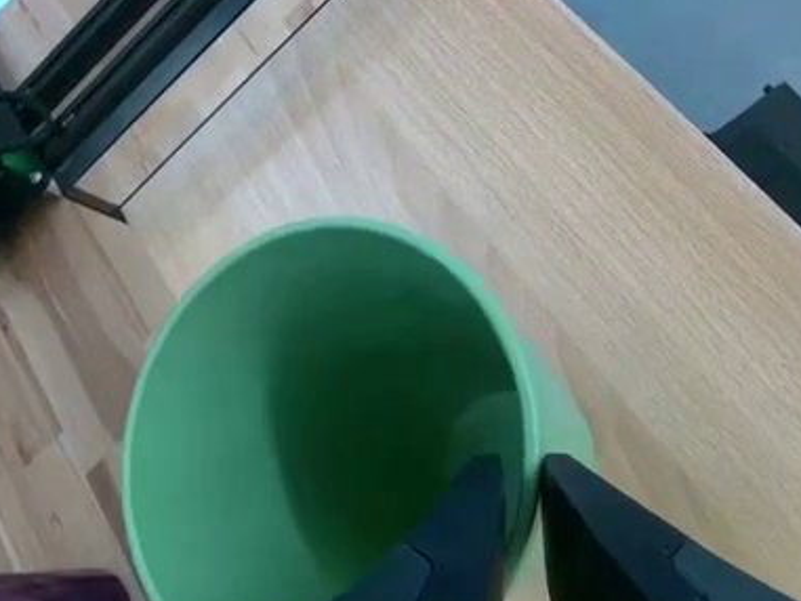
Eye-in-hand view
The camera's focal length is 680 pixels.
How far does the hand need to go straight ahead to be even with the green cup? Tell me briefly.
To be level with the green cup, the gripper must still advance 2.0 in.
Is the gripper currently to the right of the green cup, so that it must move left?
yes
